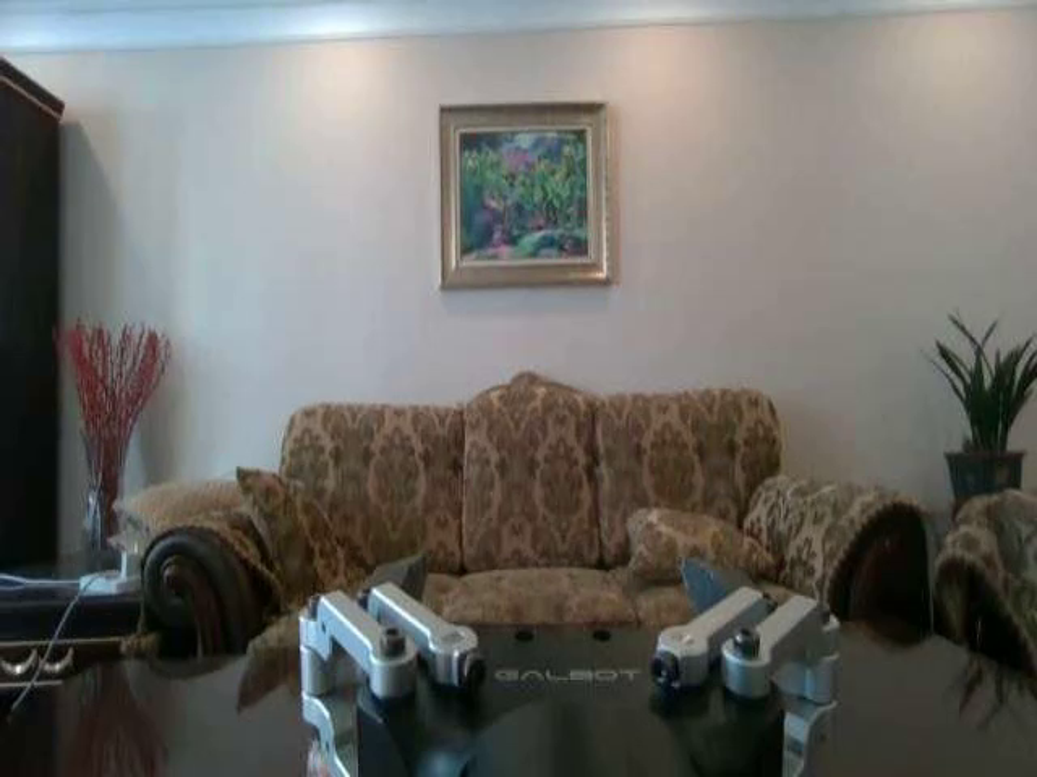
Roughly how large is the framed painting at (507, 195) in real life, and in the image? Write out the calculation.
True size ≈ 79.5 cm
Endpoints: (440, 197), (609, 192)
Size in the image = sqrt((609 - 440)^2 + (197 - 192)^2) = 169 px
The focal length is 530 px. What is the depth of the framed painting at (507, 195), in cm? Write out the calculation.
Distance = focal length * true size / size in the image = 530 * 79.5 / 169 = 249.3 cm
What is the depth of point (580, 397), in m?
2.22
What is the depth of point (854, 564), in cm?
148.2
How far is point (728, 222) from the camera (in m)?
2.49
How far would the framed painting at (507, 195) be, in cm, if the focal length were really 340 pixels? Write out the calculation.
Distance = focal length * true size / size in the image = 340 * 79.5 / 169 = 159.9 cm
